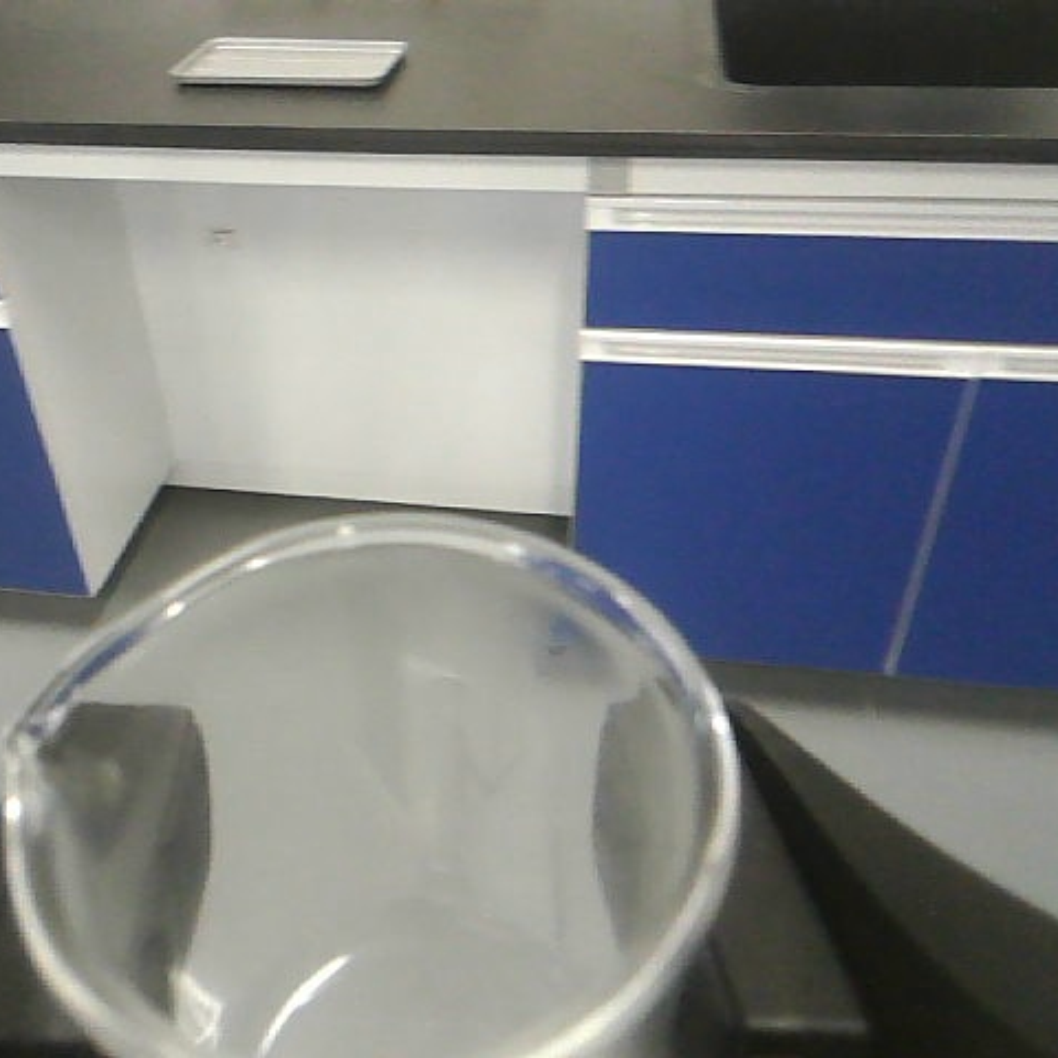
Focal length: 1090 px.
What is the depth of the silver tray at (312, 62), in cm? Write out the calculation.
Physical size ≈ 24.6 cm
Edges: (181, 60), (395, 64)
Size in pixels = √((395 − 181)² + (64 − 60)²) = 214 px
Depth = focal length × physical size ÷ size in pixels = 1090 × 24.6 ÷ 214 = 125.3 cm
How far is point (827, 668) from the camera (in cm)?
136.9
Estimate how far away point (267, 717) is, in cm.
12.0
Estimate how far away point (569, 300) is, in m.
1.502
